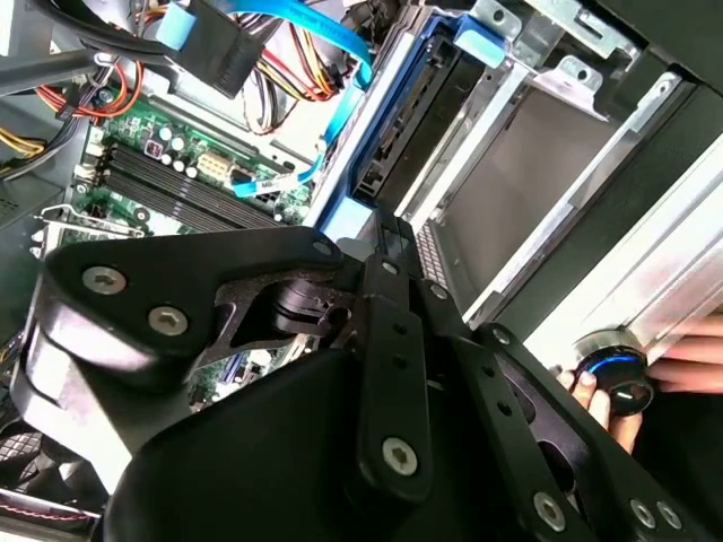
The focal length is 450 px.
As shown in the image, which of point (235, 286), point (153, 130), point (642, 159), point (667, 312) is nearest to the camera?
point (235, 286)

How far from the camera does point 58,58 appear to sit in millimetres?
232

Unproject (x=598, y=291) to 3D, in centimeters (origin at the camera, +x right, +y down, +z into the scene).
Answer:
(20.6, 2.0, 38.5)

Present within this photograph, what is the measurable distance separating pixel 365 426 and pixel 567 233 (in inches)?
5.08

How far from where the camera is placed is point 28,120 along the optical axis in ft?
1.004

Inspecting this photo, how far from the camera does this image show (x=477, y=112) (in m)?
0.164

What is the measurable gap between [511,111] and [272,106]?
159 mm

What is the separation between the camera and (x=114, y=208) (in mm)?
329

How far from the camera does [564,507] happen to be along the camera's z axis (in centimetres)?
7.0

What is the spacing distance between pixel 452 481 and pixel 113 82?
31.4cm

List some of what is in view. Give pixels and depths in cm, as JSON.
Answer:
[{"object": "disk", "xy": [398, 127], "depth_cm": 16.5}]

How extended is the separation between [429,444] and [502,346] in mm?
53

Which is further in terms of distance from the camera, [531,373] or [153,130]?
[153,130]

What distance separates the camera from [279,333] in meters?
0.109

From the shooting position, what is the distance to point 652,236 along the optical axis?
1.174ft

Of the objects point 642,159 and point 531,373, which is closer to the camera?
point 531,373

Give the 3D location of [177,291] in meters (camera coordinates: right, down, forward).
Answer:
(-0.031, 0.004, 0.077)

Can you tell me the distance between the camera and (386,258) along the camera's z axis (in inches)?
4.90
